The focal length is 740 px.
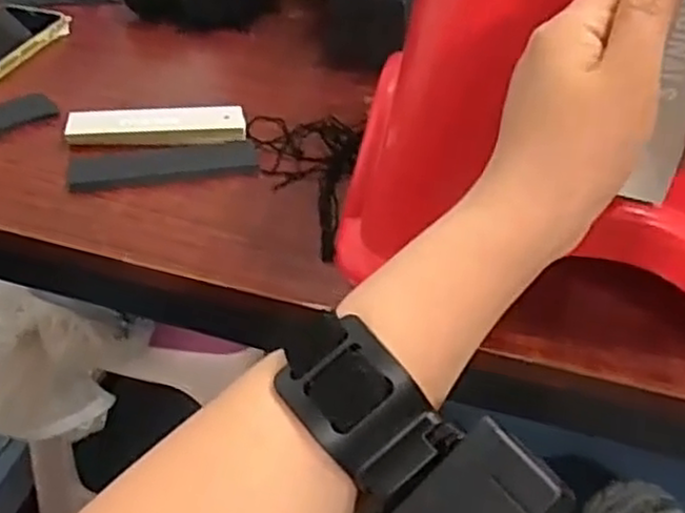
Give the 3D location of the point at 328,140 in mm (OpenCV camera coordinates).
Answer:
(-13, -85, 534)

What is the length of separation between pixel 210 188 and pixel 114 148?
0.273 ft

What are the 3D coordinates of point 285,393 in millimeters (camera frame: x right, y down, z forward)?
(-19, 43, 235)

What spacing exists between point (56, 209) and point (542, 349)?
11.80 inches

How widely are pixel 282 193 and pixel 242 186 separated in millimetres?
28

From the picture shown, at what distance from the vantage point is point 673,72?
0.919ft

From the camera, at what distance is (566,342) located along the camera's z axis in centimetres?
39.4

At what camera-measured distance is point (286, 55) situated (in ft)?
2.152

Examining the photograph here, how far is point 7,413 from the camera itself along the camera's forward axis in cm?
78.9

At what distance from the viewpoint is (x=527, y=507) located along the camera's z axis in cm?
22.2

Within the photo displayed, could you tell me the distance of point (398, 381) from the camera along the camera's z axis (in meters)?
0.235

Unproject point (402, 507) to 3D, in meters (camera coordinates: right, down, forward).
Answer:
(0.017, 0.077, 0.235)

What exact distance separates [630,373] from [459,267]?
7.08 inches

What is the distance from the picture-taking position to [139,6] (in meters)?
0.688

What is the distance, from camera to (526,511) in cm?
22.2

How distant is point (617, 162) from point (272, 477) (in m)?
0.153

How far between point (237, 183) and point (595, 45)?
0.909 feet

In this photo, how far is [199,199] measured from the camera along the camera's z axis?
475 mm
